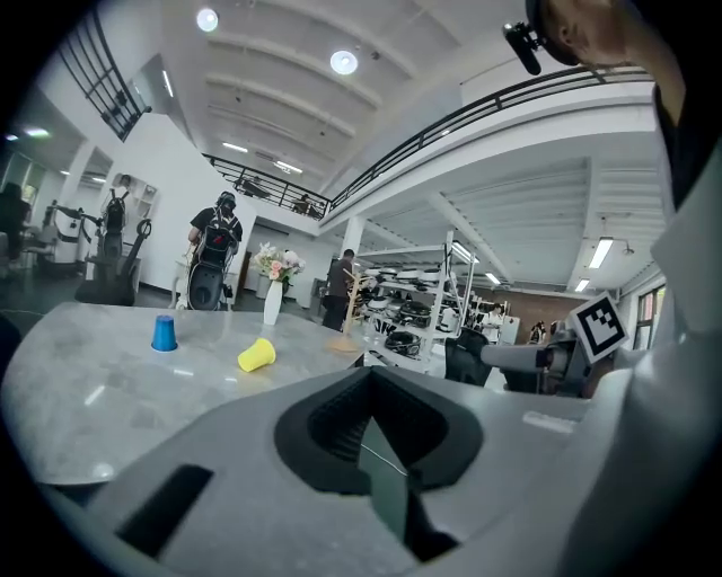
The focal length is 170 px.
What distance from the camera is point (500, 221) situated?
7.703ft

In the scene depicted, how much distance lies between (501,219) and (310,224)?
15.854 ft

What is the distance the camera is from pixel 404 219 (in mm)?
3375

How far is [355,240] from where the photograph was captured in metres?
3.185

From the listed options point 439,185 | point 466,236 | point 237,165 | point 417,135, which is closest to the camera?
point 439,185

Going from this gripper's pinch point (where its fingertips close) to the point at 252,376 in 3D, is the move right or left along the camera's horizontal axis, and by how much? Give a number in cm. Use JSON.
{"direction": "left", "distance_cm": 28.0}

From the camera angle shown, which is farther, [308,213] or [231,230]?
[308,213]

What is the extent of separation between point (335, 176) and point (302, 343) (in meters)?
6.768

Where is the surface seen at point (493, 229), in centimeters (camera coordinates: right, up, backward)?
(235.0, 101.4, -264.4)

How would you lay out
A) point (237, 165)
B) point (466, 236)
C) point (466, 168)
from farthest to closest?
1. point (237, 165)
2. point (466, 236)
3. point (466, 168)

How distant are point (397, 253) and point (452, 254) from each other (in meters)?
0.717

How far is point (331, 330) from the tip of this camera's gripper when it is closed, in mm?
910

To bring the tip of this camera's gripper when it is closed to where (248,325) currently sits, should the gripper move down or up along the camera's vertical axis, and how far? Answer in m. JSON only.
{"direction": "down", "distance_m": 0.127}

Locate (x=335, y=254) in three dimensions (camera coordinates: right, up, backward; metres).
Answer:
(-1.114, 1.091, -6.072)

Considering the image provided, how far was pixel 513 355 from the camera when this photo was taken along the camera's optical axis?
0.478ft

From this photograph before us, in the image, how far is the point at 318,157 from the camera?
19.709 ft

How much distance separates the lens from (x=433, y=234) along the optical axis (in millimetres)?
3730

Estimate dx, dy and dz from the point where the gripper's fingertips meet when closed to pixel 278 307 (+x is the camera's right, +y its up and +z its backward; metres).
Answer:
(-0.436, -0.059, -0.658)

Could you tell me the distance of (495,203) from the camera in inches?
78.98

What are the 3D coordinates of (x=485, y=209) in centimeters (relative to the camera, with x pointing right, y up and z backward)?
(186.1, 117.4, -221.6)

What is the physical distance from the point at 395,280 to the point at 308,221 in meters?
4.020

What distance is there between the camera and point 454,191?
6.870 feet

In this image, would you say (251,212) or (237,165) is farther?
(237,165)

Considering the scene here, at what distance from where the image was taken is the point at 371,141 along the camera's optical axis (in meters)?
3.879

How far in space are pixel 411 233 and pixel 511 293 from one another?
13.278ft

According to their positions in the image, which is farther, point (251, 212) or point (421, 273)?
point (251, 212)

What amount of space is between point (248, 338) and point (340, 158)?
23.649 ft
